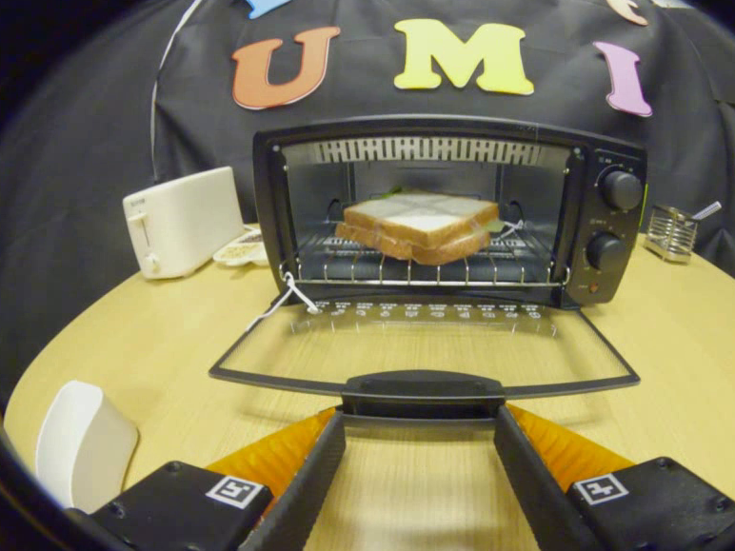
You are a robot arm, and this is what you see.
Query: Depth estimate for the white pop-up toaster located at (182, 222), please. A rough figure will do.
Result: 39 cm.
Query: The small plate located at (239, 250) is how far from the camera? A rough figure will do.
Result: 49 cm.
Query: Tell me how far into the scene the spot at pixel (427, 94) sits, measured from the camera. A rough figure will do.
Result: 59 cm.
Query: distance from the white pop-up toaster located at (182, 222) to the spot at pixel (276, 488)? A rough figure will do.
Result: 43 cm.
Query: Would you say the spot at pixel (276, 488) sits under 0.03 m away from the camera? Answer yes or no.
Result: No.
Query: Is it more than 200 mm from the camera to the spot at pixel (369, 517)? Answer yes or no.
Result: No.
